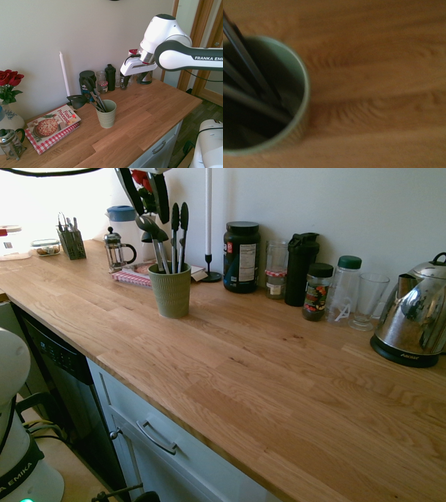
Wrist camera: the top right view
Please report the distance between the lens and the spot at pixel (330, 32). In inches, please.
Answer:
18 inches
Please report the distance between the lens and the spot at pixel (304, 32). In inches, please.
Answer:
18 inches
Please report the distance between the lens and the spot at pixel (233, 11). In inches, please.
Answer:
19 inches
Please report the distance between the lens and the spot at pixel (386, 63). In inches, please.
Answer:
17 inches
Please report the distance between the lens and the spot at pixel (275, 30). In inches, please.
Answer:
19 inches
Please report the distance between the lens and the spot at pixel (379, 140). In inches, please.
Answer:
16 inches
